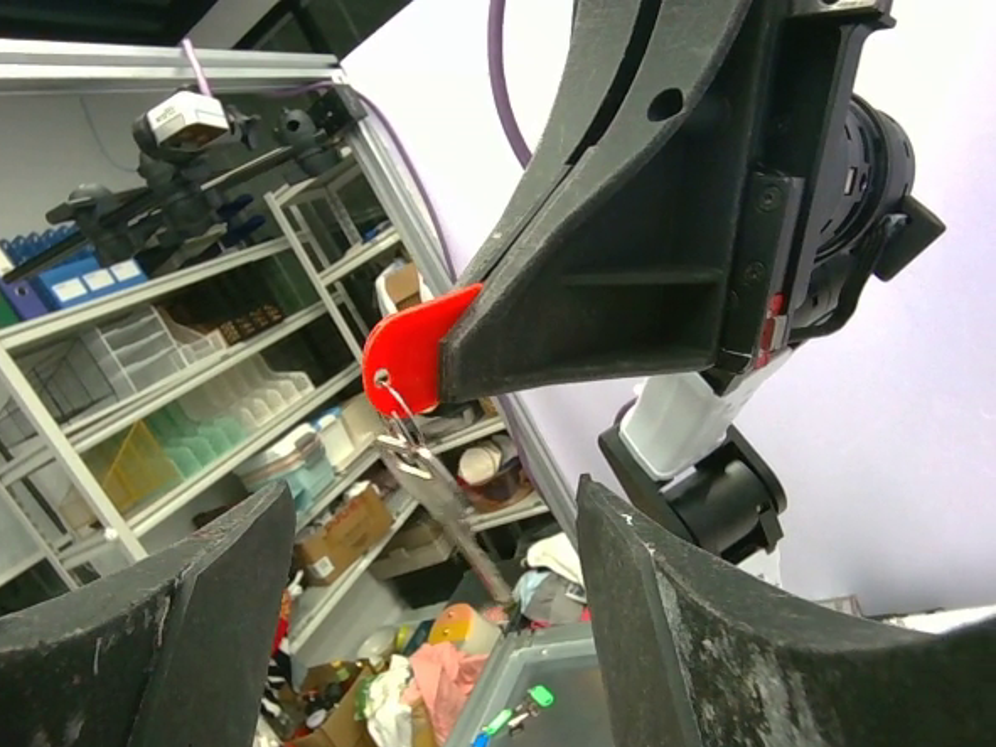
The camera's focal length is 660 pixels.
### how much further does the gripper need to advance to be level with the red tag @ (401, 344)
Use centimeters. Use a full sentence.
Along the gripper's pointing direction, the red tag @ (401, 344) lies ahead of the fingertips by 1.3 cm.

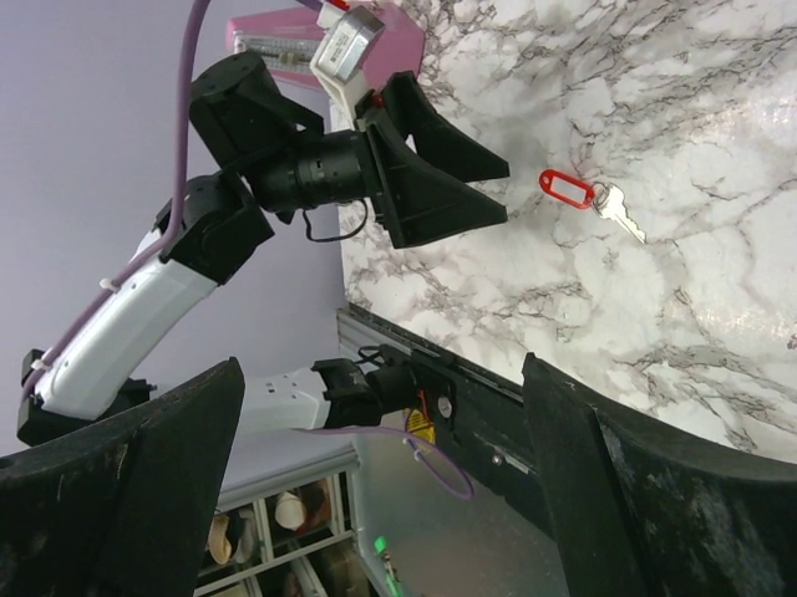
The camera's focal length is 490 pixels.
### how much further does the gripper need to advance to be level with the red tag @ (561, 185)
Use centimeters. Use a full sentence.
Along the gripper's pointing direction, the red tag @ (561, 185) lies ahead of the fingertips by 24.5 cm.

